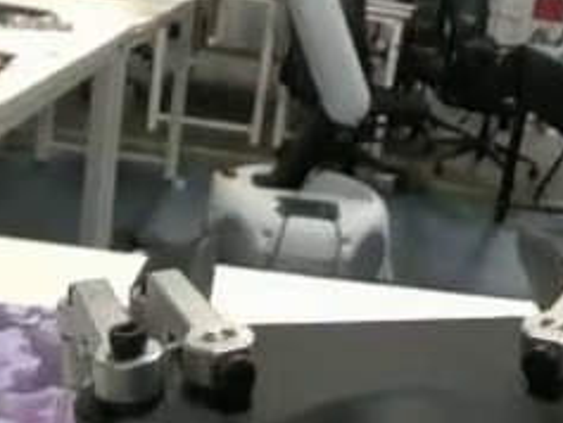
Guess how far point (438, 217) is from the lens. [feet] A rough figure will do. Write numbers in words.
eleven feet
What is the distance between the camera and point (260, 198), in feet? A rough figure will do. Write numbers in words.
eight feet
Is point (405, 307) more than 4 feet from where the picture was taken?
no
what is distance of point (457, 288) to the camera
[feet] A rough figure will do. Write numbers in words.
eight feet
